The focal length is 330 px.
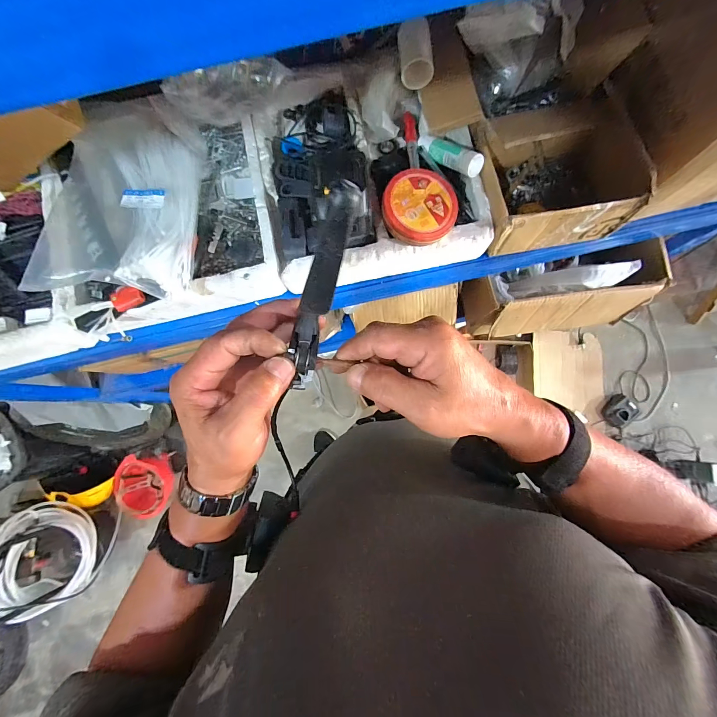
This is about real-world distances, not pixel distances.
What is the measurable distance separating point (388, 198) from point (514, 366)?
1.072 meters

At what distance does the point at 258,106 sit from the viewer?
1.610 feet

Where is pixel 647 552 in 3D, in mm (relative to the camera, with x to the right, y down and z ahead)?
(210, 140, 237)

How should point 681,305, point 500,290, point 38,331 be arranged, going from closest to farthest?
point 38,331
point 500,290
point 681,305

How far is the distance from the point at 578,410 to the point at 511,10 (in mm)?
1298

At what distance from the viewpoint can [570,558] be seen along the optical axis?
0.620ft

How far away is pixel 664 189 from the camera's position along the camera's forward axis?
17.35 inches

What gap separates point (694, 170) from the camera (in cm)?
40.6

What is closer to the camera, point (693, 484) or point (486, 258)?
point (486, 258)

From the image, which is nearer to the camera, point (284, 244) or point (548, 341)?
point (284, 244)

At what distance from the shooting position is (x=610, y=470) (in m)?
0.252

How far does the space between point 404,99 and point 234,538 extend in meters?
0.609

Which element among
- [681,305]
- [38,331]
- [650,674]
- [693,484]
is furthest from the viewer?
[681,305]

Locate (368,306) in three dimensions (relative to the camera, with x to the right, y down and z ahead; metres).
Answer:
(0.020, -0.103, 0.646)

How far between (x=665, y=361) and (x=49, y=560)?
7.467ft

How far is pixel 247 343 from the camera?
0.713 feet

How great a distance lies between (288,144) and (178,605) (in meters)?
0.578

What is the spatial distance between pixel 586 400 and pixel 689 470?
39.9cm

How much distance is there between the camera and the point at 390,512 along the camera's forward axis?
9.54 inches

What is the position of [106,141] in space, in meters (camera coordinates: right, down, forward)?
(-0.381, -0.328, 0.493)

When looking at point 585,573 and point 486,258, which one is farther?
point 486,258

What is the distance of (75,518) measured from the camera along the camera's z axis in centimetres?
108.3

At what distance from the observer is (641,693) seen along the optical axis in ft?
0.432
